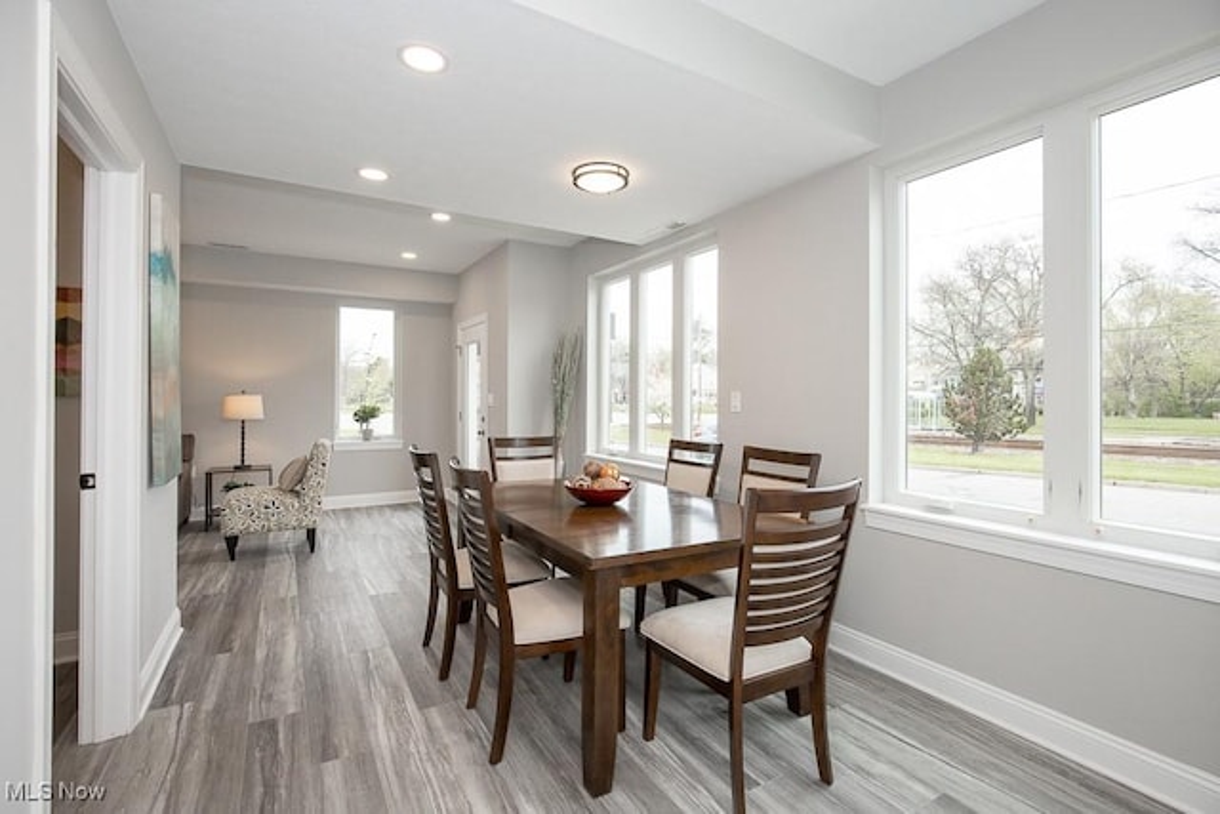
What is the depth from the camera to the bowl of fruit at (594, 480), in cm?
258.4
